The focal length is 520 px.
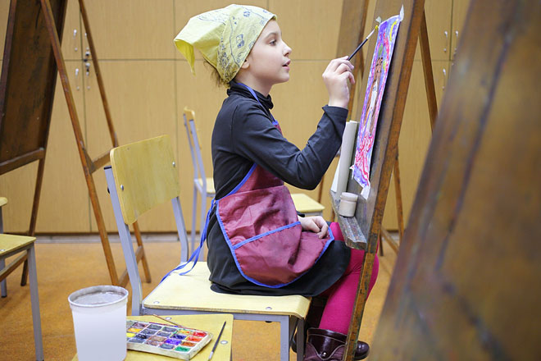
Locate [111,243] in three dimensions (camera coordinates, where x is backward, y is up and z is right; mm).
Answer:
(-3389, -407, -1030)

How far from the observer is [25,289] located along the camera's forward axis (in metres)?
2.54

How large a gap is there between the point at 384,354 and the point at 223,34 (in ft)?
4.07

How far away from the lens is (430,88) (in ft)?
5.33

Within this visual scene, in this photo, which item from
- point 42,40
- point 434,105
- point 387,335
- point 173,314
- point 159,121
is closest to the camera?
point 387,335

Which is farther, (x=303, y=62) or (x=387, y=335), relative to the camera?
(x=303, y=62)

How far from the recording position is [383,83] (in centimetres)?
106

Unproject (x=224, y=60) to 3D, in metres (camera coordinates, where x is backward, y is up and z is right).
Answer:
(-1.35, 0.31, -0.12)

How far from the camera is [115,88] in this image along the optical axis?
329 centimetres

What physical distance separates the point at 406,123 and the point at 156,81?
162cm

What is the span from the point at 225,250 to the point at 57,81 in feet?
8.59

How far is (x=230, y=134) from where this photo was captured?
1229 millimetres

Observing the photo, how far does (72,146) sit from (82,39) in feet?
2.18

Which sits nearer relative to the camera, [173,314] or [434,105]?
[173,314]

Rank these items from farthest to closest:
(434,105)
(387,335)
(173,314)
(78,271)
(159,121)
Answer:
(159,121) → (78,271) → (434,105) → (173,314) → (387,335)

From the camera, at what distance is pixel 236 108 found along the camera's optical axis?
1.22 meters

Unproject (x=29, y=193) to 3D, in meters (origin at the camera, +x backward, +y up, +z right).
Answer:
(-3.32, -0.08, -1.53)

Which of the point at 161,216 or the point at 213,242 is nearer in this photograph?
the point at 213,242

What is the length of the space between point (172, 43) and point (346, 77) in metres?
2.29

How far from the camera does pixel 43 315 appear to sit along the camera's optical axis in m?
2.23

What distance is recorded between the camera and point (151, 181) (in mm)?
1336

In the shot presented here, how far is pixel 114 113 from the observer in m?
3.30

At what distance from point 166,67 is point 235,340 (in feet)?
6.37
